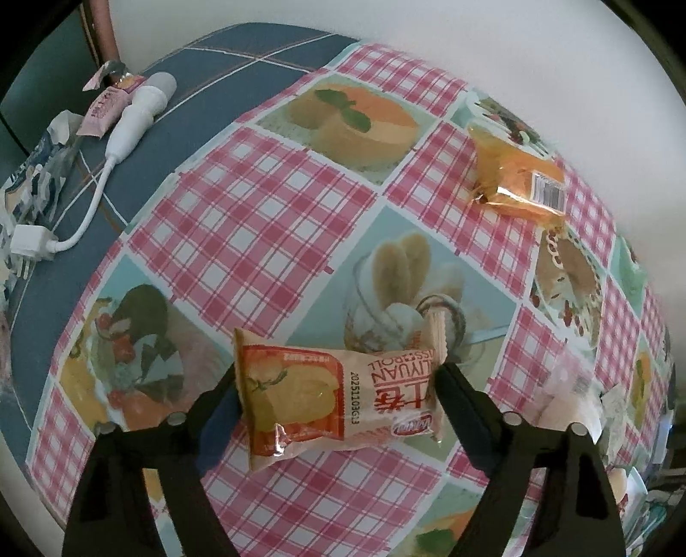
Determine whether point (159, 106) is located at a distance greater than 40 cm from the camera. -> No
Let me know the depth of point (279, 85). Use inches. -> Roughly 7.4 in
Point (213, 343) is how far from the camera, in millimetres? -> Roughly 124 mm
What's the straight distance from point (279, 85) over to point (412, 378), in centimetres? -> Roughly 26.3 cm
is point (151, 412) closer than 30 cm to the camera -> Yes
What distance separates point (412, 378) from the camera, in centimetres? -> Roughly 9.9 cm
